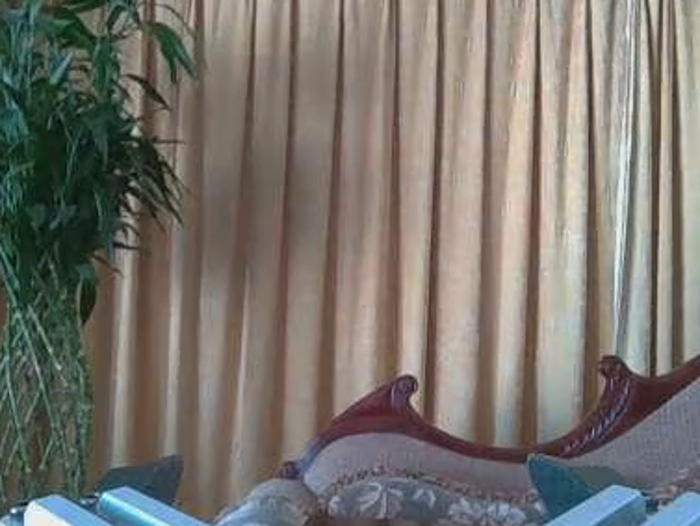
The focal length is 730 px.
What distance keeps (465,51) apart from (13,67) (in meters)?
1.501

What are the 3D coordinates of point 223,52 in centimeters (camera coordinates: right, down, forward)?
(-46.6, -76.9, 271.1)

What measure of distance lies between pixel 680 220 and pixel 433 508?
1.448 meters

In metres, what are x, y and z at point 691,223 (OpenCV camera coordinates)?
(1.167, -0.131, 2.550)

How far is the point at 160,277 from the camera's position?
8.734 feet

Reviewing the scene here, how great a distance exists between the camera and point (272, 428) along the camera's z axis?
261.9cm

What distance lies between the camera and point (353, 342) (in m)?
2.594

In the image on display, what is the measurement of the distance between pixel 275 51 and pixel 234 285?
86.6 cm

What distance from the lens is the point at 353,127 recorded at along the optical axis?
2.656 meters

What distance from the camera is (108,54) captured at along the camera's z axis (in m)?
2.135

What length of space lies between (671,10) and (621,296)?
101.4cm

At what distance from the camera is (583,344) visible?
8.198 feet

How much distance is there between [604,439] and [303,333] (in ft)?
3.589

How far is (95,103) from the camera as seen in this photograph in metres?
2.043

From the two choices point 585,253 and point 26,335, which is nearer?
point 26,335

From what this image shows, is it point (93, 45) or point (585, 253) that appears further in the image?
point (585, 253)

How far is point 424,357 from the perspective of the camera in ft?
8.395

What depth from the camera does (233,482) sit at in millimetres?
2602

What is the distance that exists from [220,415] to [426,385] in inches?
29.70

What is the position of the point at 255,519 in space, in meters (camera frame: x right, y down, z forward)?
(-0.213, 0.576, 1.607)

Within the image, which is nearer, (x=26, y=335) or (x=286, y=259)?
(x=26, y=335)
